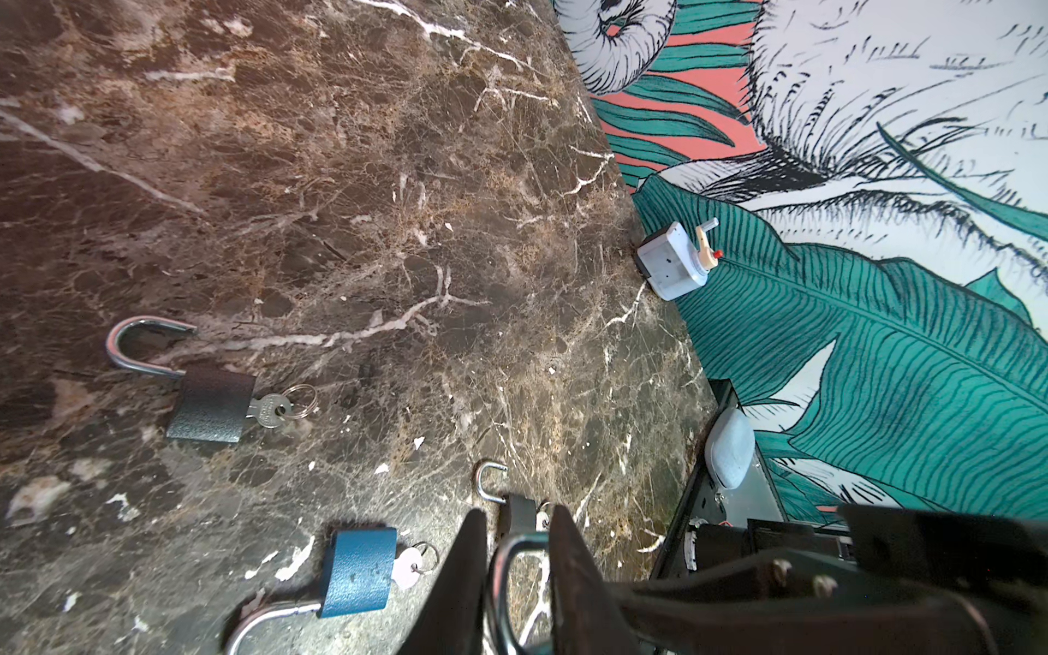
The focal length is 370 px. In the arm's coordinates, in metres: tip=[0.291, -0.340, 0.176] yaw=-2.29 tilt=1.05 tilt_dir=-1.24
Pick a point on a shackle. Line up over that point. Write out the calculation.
Shackle: at (494, 572)
Spot straight below the gripper: (510, 528)
Offset right in the picture ≈ -0.008 m
Offset up in the picture ≈ -0.007 m
Picture right, in the arm's axes = (cos(yaw), sin(yaw)) = (cos(-2.29), sin(-2.29)) = (-0.659, -0.752)
Picture up, in the arm's axes = (-sin(yaw), cos(yaw)) = (0.752, -0.659)
Move = offset right * picture right + offset up * picture up = -0.008 * (-0.659, -0.752) + (-0.007) * (0.752, -0.659) = (0.000, 0.011) m
Target = tip + move = (0.291, -0.340) + (0.000, 0.011) = (0.291, -0.329) m
Distance to move = sqrt(0.000^2 + 0.011^2) = 0.011 m
Lined up to begin with (within 0.02 m)? 0.011 < 0.02, so yes
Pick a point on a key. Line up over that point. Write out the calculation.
Key: at (271, 411)
Spot straight below the gripper: (510, 528)
Offset right in the picture ≈ -0.034 m
Offset up in the picture ≈ 0.042 m
Picture right, in the arm's axes = (cos(yaw), sin(yaw)) = (cos(-2.29), sin(-2.29)) = (-0.659, -0.752)
Picture up, in the arm's axes = (-sin(yaw), cos(yaw)) = (0.752, -0.659)
Move = offset right * picture right + offset up * picture up = -0.034 * (-0.659, -0.752) + 0.042 * (0.752, -0.659) = (0.054, -0.002) m
Target = tip + move = (0.291, -0.340) + (0.054, -0.002) = (0.345, -0.342) m
Distance to move = sqrt(0.054^2 + (-0.002)^2) = 0.054 m
Lined up to begin with (within 0.02 m)? 0.054 >= 0.02, so no
